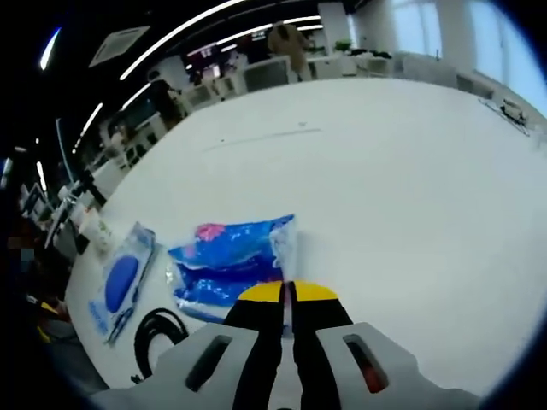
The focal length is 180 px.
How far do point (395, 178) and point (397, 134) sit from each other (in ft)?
0.440

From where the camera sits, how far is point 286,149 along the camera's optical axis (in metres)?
0.306

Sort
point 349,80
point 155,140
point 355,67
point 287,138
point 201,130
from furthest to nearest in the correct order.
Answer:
point 155,140, point 355,67, point 349,80, point 201,130, point 287,138

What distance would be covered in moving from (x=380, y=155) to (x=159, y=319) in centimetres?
36.2

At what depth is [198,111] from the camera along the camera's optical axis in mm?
914

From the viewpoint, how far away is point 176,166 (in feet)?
1.293

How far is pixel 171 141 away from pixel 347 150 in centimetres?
66.3

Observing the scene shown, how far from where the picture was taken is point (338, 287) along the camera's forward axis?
13.6 cm

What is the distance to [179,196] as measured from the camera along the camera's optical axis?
11.58 inches

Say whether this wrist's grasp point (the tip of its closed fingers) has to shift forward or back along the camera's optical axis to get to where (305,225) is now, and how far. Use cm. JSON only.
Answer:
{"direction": "forward", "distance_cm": 6.2}

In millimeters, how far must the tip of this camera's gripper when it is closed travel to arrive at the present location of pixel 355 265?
58

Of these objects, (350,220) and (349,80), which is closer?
(350,220)

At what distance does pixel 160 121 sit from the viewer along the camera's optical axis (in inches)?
119.02

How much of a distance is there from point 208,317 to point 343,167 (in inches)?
9.45

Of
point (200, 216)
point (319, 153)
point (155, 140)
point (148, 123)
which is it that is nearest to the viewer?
point (200, 216)

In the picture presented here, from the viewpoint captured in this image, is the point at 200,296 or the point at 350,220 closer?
the point at 200,296

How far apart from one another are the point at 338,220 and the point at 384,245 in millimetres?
55

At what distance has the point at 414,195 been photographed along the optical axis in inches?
6.91

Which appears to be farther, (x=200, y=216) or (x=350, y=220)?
(x=200, y=216)

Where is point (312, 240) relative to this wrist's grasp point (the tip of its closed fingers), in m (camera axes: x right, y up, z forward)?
(0.020, 0.016, 0.047)

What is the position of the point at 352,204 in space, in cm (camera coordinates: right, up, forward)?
(8.0, -0.4, 19.2)

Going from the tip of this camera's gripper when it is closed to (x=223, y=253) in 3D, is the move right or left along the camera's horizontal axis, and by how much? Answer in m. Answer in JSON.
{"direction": "left", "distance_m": 0.063}

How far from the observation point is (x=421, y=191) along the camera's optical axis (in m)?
0.175

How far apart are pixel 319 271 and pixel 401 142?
259 mm

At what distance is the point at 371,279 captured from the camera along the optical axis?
5.16 inches

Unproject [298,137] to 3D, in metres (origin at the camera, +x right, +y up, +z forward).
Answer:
(0.034, 0.122, 0.331)

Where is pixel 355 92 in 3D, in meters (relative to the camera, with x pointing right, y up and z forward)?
(0.246, 0.361, 0.491)
